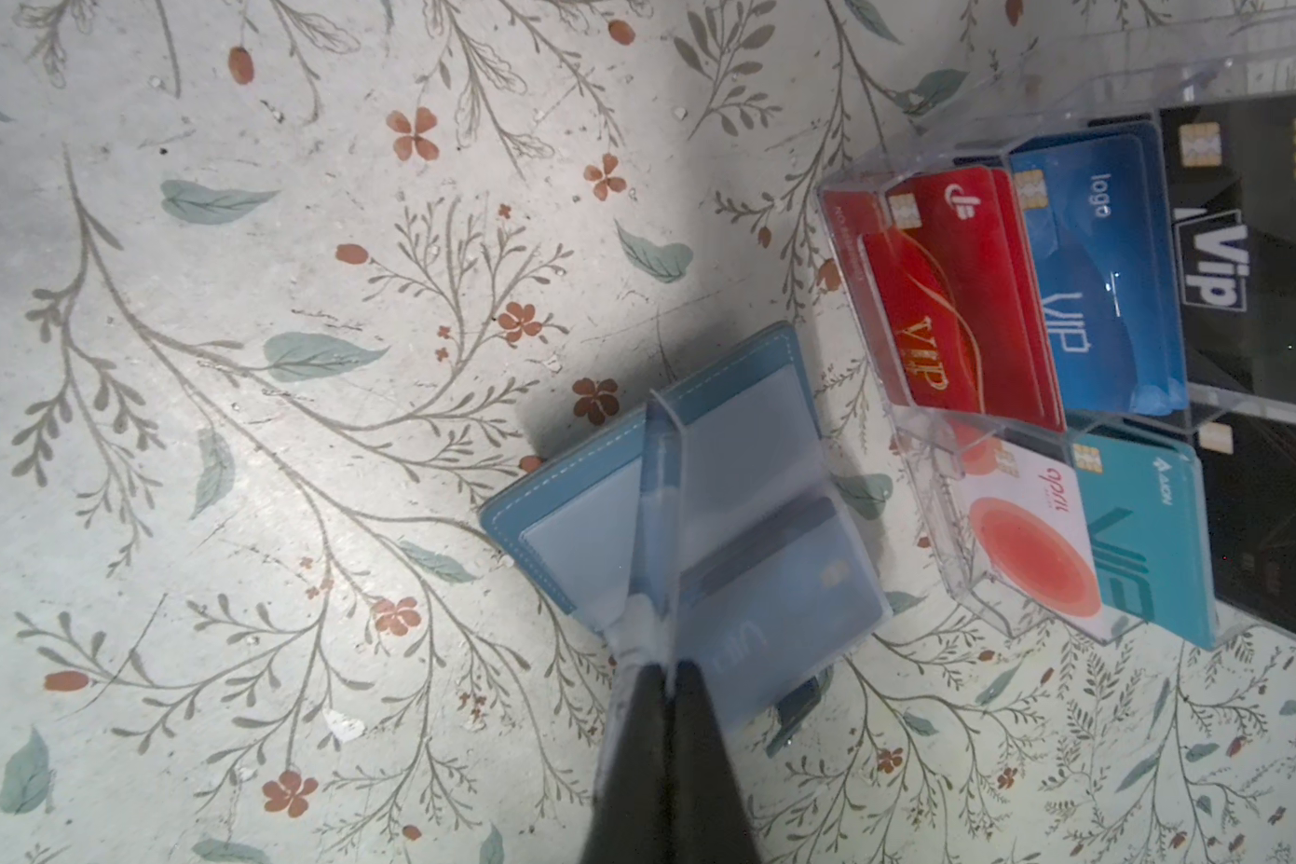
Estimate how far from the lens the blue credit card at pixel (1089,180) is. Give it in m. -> approximately 0.169 m
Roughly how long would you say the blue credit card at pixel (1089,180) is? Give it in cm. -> approximately 8.6 cm
